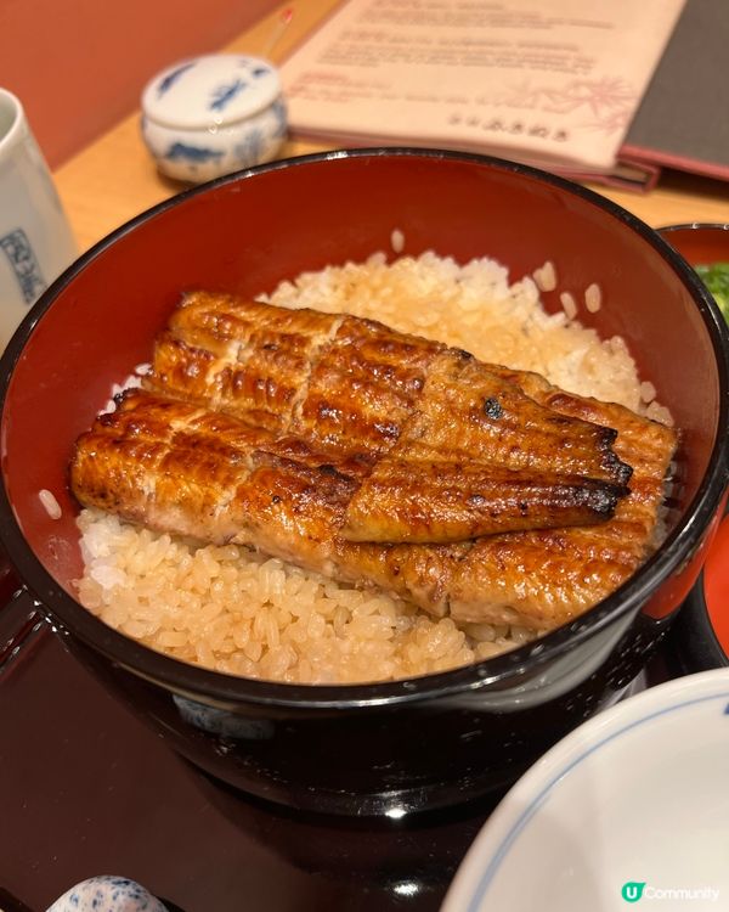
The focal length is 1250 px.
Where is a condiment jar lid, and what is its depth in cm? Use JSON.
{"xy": [210, 91], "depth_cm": 48.8}
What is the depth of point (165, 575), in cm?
34.5
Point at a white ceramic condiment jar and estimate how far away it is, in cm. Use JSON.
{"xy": [214, 116], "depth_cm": 47.8}
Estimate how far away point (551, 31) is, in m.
0.55
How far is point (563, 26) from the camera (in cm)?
55.3
